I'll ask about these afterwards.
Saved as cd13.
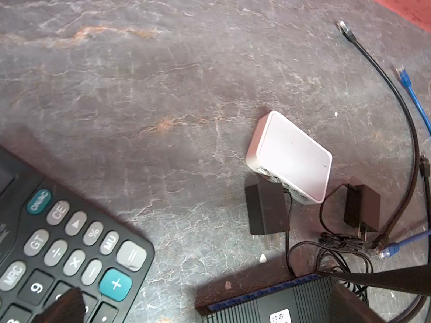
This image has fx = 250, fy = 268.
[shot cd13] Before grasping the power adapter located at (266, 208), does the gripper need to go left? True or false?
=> false
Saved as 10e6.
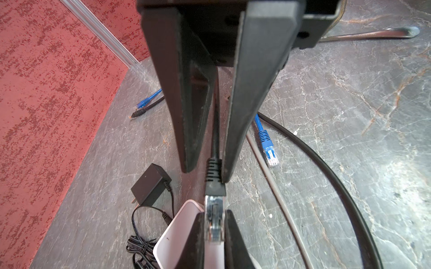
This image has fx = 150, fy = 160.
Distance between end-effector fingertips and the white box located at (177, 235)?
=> 0.10 m
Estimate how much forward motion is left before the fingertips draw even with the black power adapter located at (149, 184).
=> 0.11 m
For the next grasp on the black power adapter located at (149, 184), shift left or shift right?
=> left
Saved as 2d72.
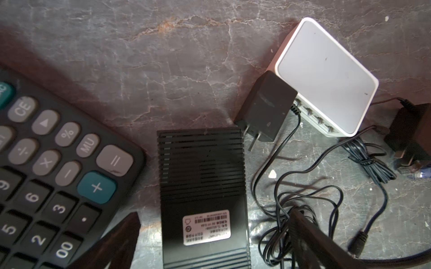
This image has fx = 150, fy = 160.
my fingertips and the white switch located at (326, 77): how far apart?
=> 0.16 m
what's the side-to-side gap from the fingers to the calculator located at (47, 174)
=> left 0.11 m
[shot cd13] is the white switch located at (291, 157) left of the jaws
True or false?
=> false
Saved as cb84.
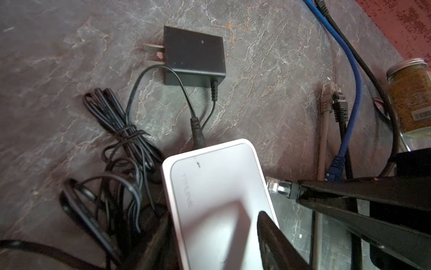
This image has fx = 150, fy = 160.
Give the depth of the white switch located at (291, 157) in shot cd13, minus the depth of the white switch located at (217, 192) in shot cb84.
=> 0.19 m
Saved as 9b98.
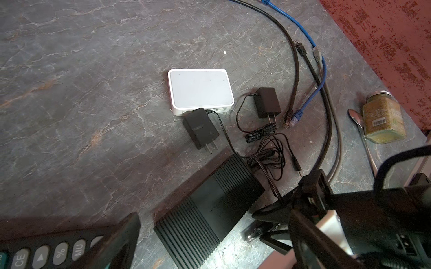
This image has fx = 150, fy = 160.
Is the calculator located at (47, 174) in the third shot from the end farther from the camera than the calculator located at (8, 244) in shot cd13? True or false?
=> false
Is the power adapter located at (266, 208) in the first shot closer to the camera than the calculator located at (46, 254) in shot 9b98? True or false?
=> false
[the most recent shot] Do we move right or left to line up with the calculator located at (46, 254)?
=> left
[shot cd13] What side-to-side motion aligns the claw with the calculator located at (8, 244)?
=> left 0.13 m
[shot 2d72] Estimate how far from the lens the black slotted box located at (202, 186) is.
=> 0.12 m
